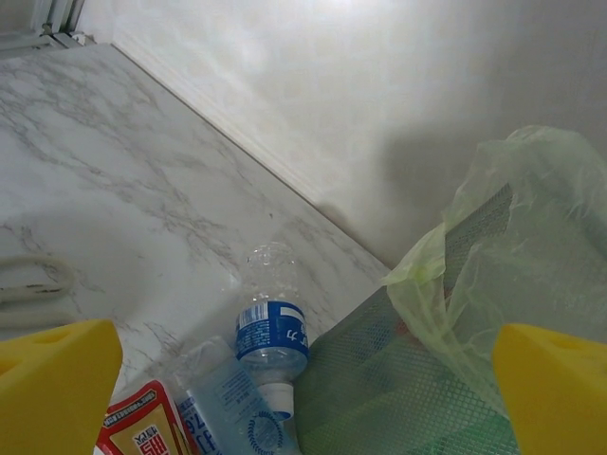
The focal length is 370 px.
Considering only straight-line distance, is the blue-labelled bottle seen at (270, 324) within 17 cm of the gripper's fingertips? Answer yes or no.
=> no
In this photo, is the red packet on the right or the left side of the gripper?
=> left
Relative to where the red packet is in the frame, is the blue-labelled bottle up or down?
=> up
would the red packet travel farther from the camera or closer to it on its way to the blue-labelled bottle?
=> farther
